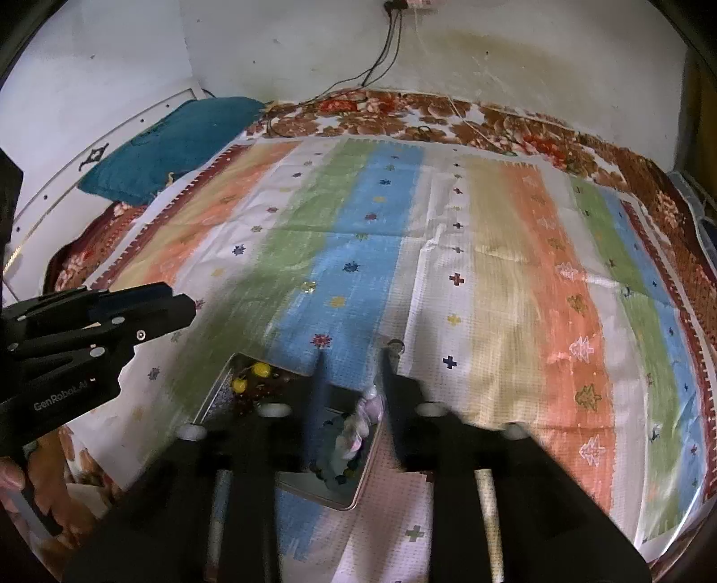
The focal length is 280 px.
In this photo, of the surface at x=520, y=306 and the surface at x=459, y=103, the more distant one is the surface at x=459, y=103.
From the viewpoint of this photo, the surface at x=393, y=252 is 14.8 inches away.
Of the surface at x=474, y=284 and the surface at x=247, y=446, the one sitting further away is the surface at x=474, y=284.
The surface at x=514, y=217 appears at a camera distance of 16.4 inches.
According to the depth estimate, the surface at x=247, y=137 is 30.3 inches from the camera.
